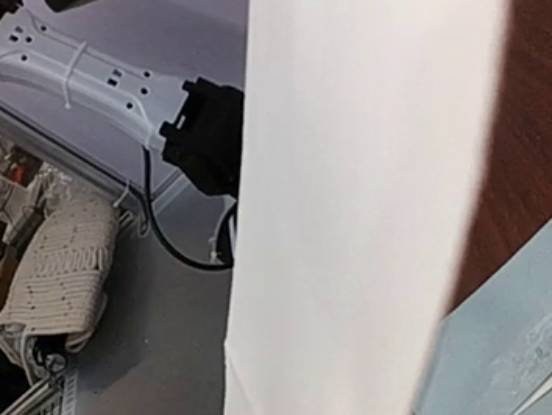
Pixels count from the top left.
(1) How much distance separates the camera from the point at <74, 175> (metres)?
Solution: It's about 0.745 metres away.
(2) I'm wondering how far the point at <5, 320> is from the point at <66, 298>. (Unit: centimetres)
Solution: Close to 16.4 centimetres.
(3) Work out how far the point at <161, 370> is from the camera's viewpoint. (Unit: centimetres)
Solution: About 55.7 centimetres from the camera.
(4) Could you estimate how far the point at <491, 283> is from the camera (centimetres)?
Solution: Roughly 33.4 centimetres.
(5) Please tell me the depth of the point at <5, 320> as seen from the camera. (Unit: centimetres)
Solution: It's about 75.0 centimetres away.
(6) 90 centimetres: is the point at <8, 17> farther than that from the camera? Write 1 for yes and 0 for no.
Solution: 0
